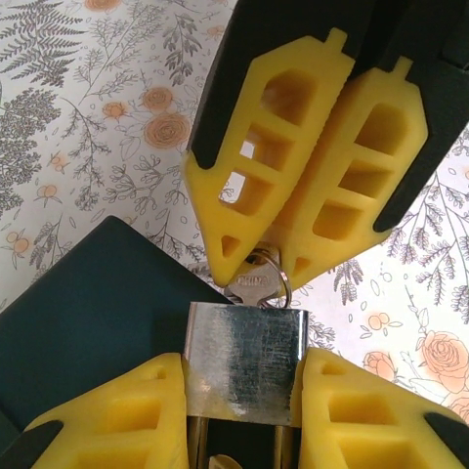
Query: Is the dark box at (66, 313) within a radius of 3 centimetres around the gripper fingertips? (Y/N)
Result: N
